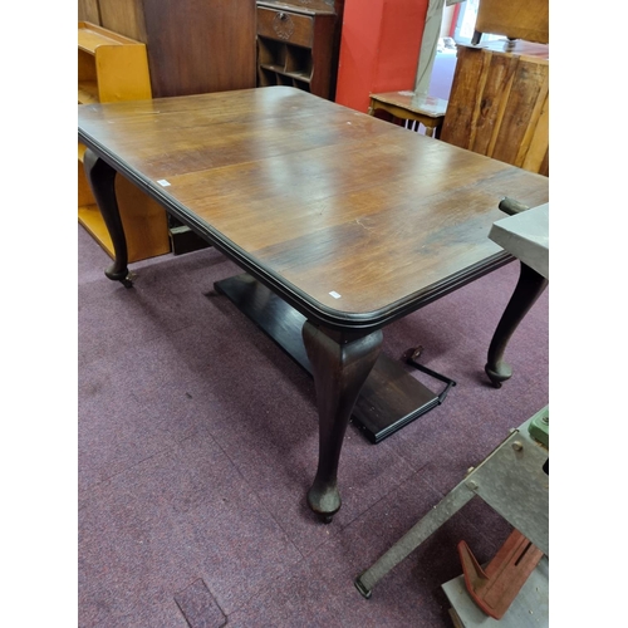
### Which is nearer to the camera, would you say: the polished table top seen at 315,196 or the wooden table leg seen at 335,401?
wooden table leg

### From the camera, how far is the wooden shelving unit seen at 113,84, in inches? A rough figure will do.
111

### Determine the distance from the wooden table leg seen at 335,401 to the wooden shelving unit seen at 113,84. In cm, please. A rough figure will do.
189

